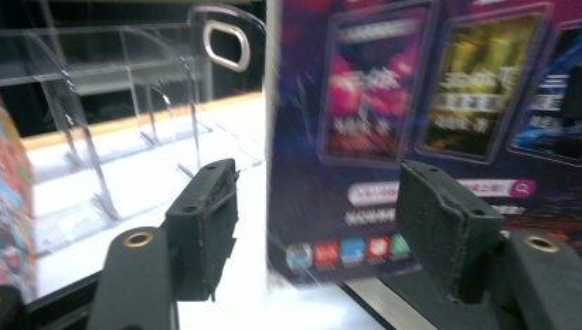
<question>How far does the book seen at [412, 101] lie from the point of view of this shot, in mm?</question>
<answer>175 mm</answer>
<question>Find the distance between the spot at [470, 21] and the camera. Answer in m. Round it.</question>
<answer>0.16 m</answer>
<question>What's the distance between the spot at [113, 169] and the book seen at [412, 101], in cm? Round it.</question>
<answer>30 cm</answer>
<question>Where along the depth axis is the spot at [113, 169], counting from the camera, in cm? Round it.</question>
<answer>32 cm</answer>
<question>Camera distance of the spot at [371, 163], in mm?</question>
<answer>187 mm</answer>
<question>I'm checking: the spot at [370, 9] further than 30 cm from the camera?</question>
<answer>No</answer>
